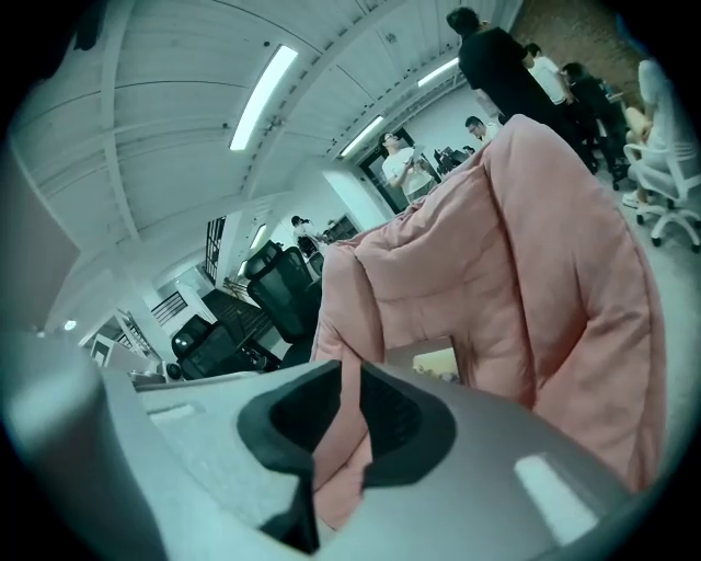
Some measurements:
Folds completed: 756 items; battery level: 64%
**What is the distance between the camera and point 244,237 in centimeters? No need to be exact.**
396 centimeters.

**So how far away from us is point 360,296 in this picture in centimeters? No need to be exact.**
46 centimeters.

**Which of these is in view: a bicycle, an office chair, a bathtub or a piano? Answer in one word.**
Chair

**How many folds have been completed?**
756 items

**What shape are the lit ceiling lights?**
They are long, thin rectangles.

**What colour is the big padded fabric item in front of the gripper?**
Pink

